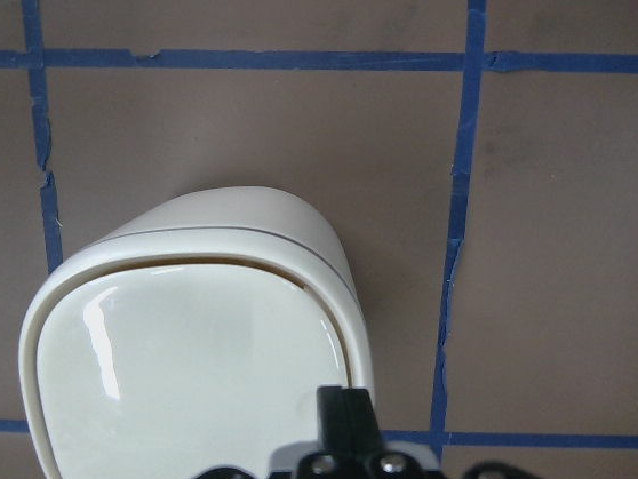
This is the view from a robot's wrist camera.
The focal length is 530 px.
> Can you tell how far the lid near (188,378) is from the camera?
19.1 cm
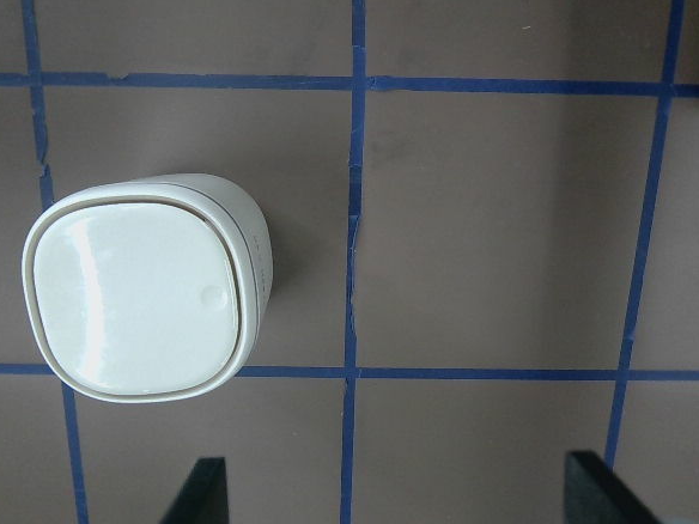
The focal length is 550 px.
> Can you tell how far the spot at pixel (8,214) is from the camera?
44.3 cm
